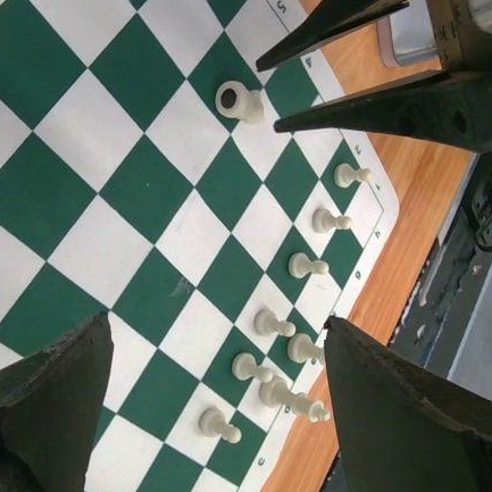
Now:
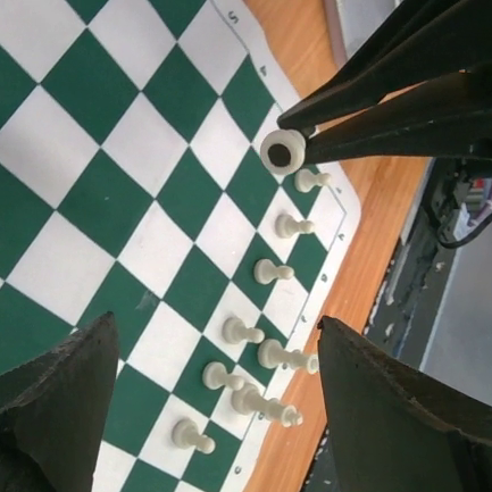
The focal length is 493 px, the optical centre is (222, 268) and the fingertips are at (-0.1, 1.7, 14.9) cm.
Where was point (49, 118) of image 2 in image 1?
[96, 103]
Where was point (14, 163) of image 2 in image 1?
[60, 145]
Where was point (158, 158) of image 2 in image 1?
[199, 146]
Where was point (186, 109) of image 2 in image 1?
[229, 98]
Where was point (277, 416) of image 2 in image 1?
[304, 411]
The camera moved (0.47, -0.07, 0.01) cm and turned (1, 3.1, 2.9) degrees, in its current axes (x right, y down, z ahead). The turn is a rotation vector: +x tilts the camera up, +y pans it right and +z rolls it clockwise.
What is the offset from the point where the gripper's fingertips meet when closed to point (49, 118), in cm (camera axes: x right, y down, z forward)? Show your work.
Match in image 1: (96, 103)
Lens distortion: small
Without the rotation = (96, 103) rotated by (-1, -3.1, -2.9) degrees = (60, 117)
Shift in x = 60 - 49 = 11 px
Pixels from centre = 60 - 222 = -162 px
Depth = (focal length * move right - pixels from centre * move ahead) / shift = (493 * 0.47 - (-162) * 0.01) / 11 = (231.71 - (-1.62)) / 11 = 233.33 / 11 = 21.2 cm
Right of the camera = (x - centre x) * depth / focal length = (49 - 222) * 21.2 / 493 = -7.4 cm
Down from the camera = (y - centre y) * depth / focal length = (118 - 268) * 21.2 / 493 = -6.5 cm
From the fingertips = (right, down, depth) - fingertips = (-7.4, -6.5, 21.2) - (-0.1, 1.7, 14.9) = (-7.3, -8.2, 6.3) cm
Is that point where the fingertips would close? no
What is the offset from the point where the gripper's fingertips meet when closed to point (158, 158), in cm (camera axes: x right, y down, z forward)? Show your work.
Match in image 1: (199, 146)
Lens distortion: small
Without the rotation = (199, 146) rotated by (-1, -3.1, -2.9) degrees = (166, 157)
Shift in x = 166 - 158 = 8 px, too small to triangulate
Depth: about 24.9 cm
Right of the camera = (x - centre x) * depth / focal length = (158 - 222) * 24.9 / 493 = -3.2 cm
Down from the camera = (y - centre y) * depth / focal length = (158 - 268) * 24.9 / 493 = -5.6 cm
From the fingertips = (right, down, depth) - fingertips = (-3.2, -5.6, 24.9) - (-0.1, 1.7, 14.9) = (-3.1, -7.3, 10.0) cm
Is that point where the fingertips would close? no
